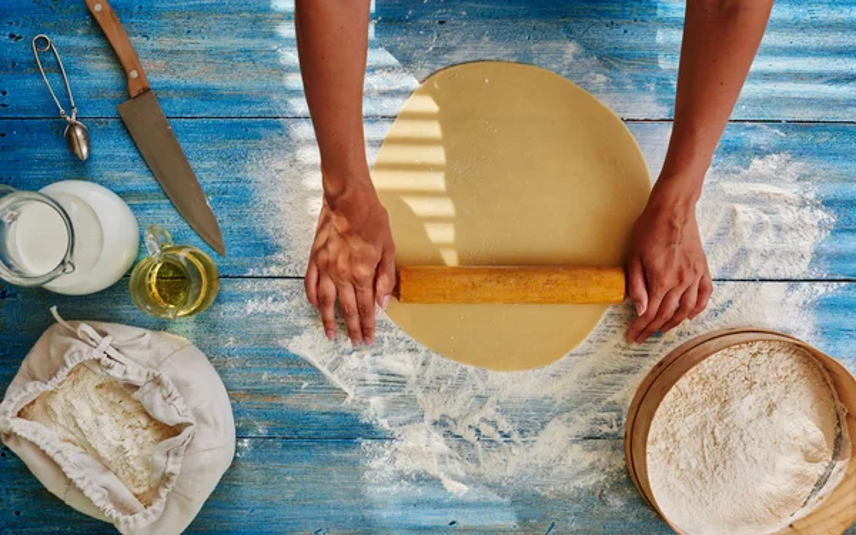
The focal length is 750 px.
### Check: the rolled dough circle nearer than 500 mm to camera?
No

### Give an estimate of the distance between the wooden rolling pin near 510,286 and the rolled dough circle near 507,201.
102 mm

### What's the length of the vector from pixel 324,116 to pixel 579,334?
354 mm

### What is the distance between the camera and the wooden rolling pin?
759 mm

